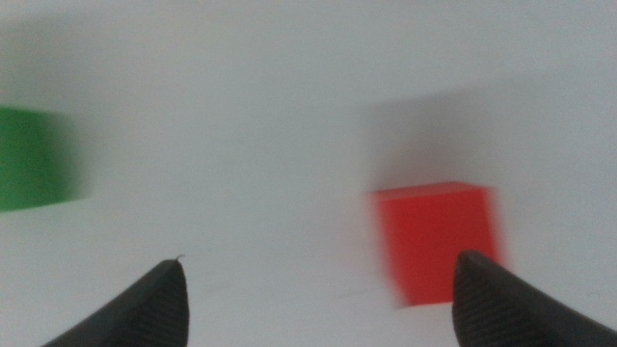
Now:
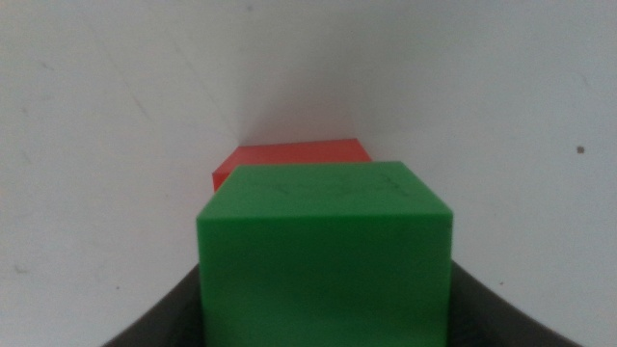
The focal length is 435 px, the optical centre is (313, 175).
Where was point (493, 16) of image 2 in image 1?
[579, 85]
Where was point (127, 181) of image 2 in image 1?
[313, 214]
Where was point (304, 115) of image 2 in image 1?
[441, 161]
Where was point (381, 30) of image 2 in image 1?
[496, 99]
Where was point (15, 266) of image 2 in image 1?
[228, 280]
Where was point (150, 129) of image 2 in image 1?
[330, 176]
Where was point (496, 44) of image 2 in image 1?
[584, 104]
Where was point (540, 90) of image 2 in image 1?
out of view
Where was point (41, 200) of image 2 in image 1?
[252, 230]
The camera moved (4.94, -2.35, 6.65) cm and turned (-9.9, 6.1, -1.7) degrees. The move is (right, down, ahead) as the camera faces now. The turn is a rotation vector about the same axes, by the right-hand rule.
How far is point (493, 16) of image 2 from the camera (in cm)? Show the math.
Same point in image 1: (579, 85)
Lens distortion: small
Without the rotation = (579, 85) rotated by (9.9, -6.1, 1.7) degrees = (534, 18)
Parallax in x = 534 - 493 = 41 px
Pixels from centre = 534 - 313 = 221 px
Depth = (focal length * move right - pixels from centre * move ahead) / parallax = (435 * 4.94 - 221 * 6.65) / 41 = (2148.9 - 1469.65) / 41 = 679.25 / 41 = 16.6 cm
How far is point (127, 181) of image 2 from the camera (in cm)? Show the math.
Same point in image 1: (313, 214)
Lens distortion: small
Without the rotation = (313, 214) rotated by (9.9, -6.1, 1.7) degrees = (266, 138)
Parallax in x = 266 - 127 = 139 px
Pixels from centre = 266 - 313 = -47 px
Depth = (focal length * move right - pixels from centre * move ahead) / parallax = (435 * 4.94 - (-47) * 6.65) / 139 = (2148.9 - (-312.55)) / 139 = 2461.45 / 139 = 17.7 cm
